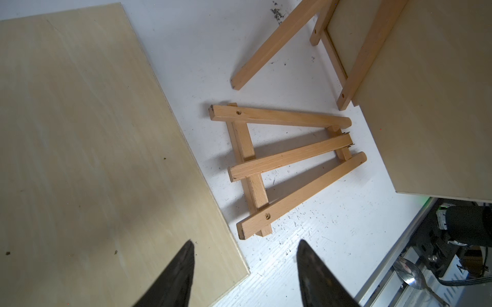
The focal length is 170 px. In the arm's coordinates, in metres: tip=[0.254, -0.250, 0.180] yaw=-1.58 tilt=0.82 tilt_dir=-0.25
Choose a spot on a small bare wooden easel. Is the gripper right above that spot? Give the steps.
Small bare wooden easel: at (246, 172)
Where the gripper would land: (217, 226)
Gap right in the image ≈ 0.031 m
Gap up in the image ≈ 0.064 m
Image right, in the arm's axes = (cos(yaw), sin(yaw)) = (cos(-1.58), sin(-1.58)) = (-0.009, -1.000)
Image up, in the arm's axes = (-sin(yaw), cos(yaw)) = (1.000, -0.009)
Move = gap right * image right + gap up * image up = 0.031 * (-0.009, -1.000) + 0.064 * (1.000, -0.009) = (0.064, -0.032) m
New position = tip + move = (0.254, -0.250) + (0.064, -0.032) = (0.318, -0.282) m
Distance to move = sqrt(0.064^2 + (-0.032)^2) = 0.072 m
Lined up (within 0.02 m)? 0.072 >= 0.02, so no
